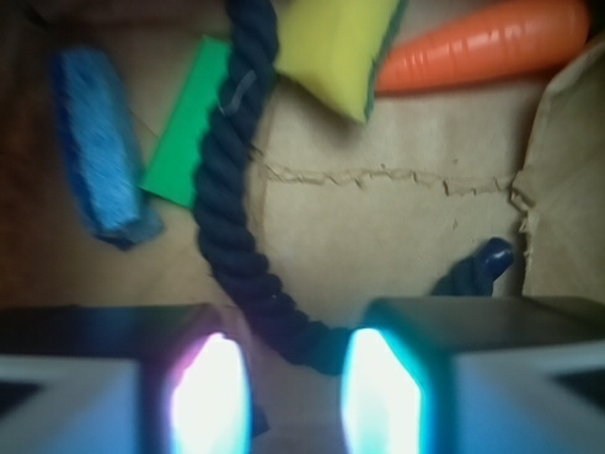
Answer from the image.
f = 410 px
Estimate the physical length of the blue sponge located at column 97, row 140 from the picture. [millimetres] 77
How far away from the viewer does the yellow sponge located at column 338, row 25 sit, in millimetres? 128
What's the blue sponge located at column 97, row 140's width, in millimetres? 26
